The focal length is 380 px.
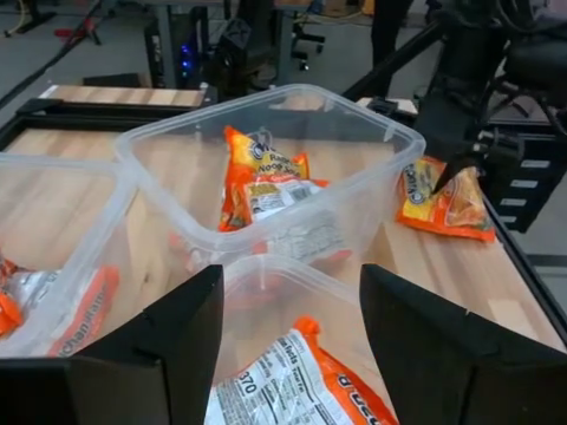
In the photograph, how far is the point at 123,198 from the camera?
288mm

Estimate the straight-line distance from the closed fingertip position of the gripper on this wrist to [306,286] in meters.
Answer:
0.135

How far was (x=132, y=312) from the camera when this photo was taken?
1.272ft

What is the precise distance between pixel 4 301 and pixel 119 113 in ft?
1.571

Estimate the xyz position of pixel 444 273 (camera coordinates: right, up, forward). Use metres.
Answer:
(0.184, -0.070, 0.451)

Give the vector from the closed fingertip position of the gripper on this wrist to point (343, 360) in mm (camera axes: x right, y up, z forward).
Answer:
(36, -75, 137)

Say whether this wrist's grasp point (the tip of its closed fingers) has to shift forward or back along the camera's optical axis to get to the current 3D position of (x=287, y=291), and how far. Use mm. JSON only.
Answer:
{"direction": "forward", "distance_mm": 139}

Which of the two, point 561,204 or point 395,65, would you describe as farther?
point 561,204

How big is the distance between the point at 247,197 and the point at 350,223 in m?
0.108

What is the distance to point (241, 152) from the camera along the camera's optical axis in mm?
404

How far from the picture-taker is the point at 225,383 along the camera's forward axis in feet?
0.661

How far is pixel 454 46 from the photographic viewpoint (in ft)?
1.353

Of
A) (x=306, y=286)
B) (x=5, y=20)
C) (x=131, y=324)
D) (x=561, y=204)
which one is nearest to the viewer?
(x=131, y=324)

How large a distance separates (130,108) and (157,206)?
486mm

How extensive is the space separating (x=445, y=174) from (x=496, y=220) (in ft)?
0.413

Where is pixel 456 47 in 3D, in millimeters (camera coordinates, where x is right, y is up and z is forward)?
(179, 172, 410)

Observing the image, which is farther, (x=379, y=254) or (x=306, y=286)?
(x=379, y=254)

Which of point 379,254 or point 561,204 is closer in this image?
point 379,254

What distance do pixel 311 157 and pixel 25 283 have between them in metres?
0.341

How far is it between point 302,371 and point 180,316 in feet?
0.458

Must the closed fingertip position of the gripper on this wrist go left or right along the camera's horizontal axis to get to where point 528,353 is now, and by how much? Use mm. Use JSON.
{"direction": "right", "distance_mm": 36}

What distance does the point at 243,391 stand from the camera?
187 millimetres

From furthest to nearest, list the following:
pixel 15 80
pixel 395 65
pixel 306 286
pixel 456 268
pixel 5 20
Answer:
1. pixel 5 20
2. pixel 15 80
3. pixel 395 65
4. pixel 456 268
5. pixel 306 286

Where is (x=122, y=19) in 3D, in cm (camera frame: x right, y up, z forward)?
(-180.4, 216.0, 414.2)

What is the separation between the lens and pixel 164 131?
1.211ft

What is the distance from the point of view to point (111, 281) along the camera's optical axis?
0.316 meters

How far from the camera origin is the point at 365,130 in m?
0.419
